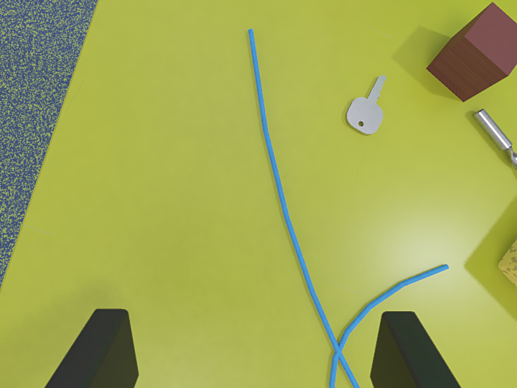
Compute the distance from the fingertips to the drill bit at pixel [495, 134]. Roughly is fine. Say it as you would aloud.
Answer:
Twenty-five centimetres
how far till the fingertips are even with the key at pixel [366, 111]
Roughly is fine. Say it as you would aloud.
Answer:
Seventeen centimetres
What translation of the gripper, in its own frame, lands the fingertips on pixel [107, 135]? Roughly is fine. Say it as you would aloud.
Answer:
Left nine centimetres, up three centimetres, forward thirteen centimetres
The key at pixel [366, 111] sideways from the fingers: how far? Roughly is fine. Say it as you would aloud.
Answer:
Right eight centimetres
